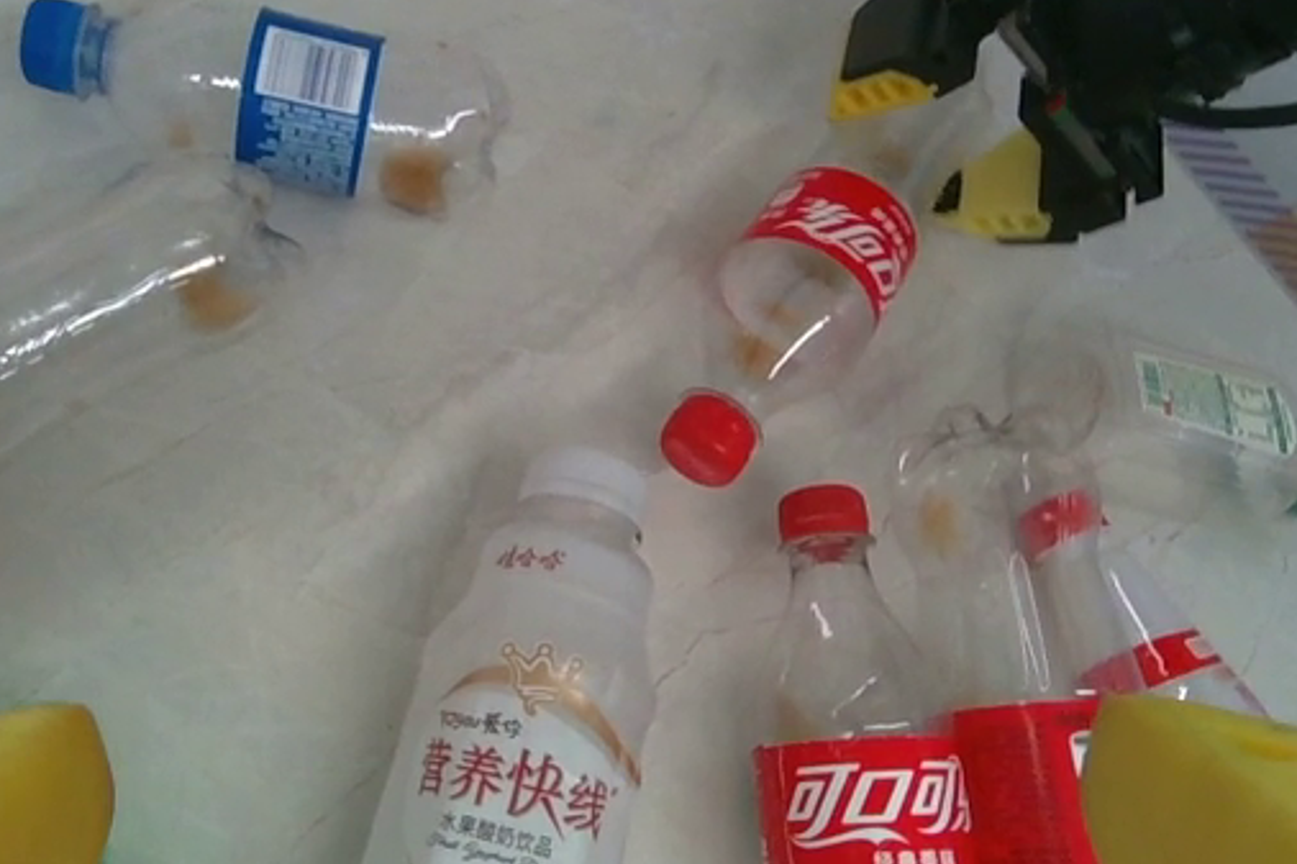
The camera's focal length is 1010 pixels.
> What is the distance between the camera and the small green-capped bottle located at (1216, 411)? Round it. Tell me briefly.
15 inches, roughly.
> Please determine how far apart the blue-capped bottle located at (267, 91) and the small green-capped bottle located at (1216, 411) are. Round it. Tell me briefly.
About 15 inches, straight-line.
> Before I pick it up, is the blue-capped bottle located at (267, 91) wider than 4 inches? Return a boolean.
false
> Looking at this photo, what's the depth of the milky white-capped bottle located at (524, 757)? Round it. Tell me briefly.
Maybe 10 inches.
